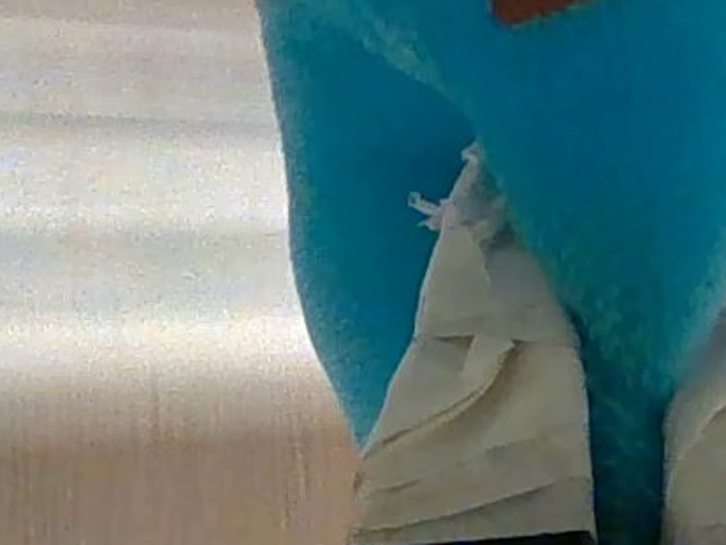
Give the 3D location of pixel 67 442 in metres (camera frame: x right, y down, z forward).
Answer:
(-0.083, 0.048, 0.341)

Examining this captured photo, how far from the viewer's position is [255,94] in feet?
0.911

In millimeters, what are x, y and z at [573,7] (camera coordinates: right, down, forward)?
(20, -25, 105)

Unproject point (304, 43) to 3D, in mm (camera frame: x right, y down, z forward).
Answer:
(-7, -28, 138)

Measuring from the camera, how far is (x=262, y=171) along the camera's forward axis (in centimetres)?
28.2

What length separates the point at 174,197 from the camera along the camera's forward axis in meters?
0.277

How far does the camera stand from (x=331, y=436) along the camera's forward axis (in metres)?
0.367

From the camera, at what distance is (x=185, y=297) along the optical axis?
28.1cm

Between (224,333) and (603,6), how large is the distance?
0.633 feet

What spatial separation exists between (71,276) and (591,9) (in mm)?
191

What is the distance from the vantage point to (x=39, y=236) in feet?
0.882

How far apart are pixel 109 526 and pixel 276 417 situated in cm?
5.7

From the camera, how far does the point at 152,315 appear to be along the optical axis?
27.9cm

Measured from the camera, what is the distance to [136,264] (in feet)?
0.907

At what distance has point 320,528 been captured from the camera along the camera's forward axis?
370 mm
